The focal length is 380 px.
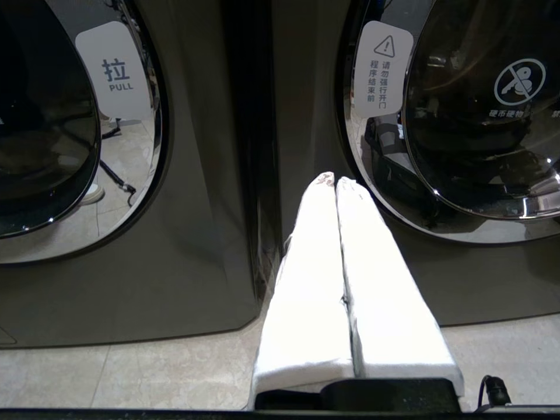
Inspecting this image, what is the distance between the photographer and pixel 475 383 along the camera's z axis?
28.03 inches

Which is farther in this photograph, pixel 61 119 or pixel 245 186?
pixel 245 186

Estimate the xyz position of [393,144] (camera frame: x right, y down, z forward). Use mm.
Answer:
(132, -77, 437)

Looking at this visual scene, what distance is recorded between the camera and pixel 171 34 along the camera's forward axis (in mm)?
366

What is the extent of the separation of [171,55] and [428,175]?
0.328 metres

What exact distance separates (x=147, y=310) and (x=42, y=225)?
25.6 cm

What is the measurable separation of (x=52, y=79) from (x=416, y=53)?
363 millimetres

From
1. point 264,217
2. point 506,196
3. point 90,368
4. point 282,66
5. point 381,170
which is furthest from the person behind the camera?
point 90,368

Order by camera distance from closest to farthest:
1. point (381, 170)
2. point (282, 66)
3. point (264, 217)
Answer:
point (282, 66), point (381, 170), point (264, 217)

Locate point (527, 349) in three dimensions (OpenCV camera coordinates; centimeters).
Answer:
(50.7, 28.7, 74.8)

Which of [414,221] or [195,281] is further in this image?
[195,281]

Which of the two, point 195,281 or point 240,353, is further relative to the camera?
point 240,353

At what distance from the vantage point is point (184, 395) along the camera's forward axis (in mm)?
713

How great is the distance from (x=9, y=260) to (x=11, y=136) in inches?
8.46

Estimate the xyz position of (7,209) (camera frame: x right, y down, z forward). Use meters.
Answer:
(-0.349, 0.000, 0.508)

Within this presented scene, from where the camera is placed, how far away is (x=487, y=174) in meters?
0.491

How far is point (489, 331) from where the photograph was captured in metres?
0.780

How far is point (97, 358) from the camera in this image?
0.770 meters

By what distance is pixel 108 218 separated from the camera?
518 millimetres

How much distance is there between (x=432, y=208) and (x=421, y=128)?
5.11 inches

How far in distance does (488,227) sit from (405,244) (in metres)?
0.120

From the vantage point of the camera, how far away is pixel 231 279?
26.14 inches

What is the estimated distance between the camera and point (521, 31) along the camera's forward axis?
0.363 meters
